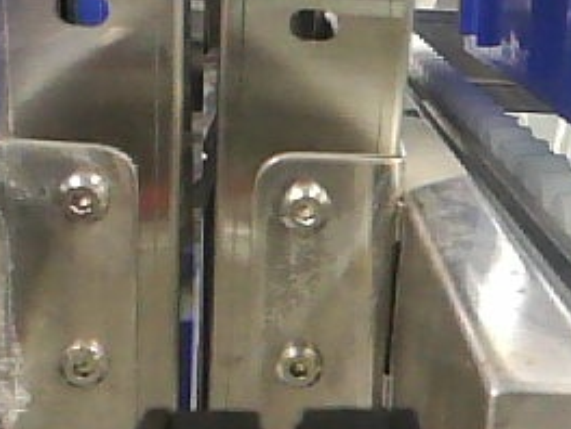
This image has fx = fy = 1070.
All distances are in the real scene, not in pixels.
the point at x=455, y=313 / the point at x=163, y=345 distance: 11.3 cm
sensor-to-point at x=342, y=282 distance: 28.0 cm
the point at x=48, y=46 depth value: 25.7 cm
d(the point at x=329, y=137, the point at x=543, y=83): 35.3 cm
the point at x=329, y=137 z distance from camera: 27.3 cm
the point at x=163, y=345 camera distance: 28.9 cm
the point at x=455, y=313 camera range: 19.8 cm
